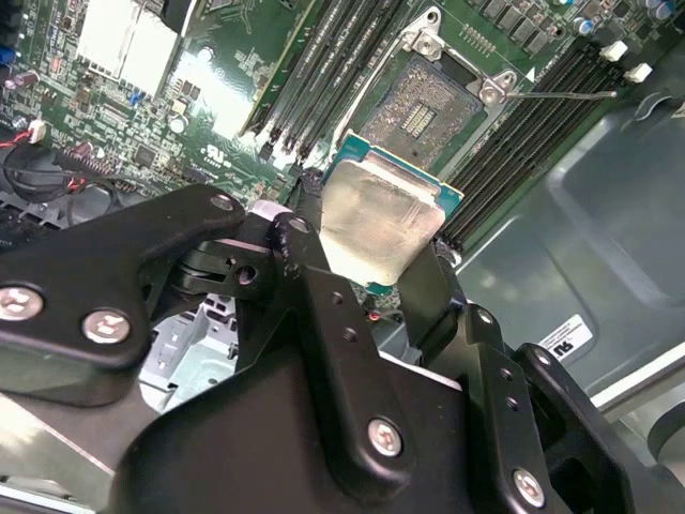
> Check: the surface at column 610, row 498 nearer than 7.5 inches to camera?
yes
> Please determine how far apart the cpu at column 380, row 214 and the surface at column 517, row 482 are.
3.7 inches
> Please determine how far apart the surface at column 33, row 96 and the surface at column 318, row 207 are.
8.9 inches
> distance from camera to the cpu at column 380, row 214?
5.7 inches
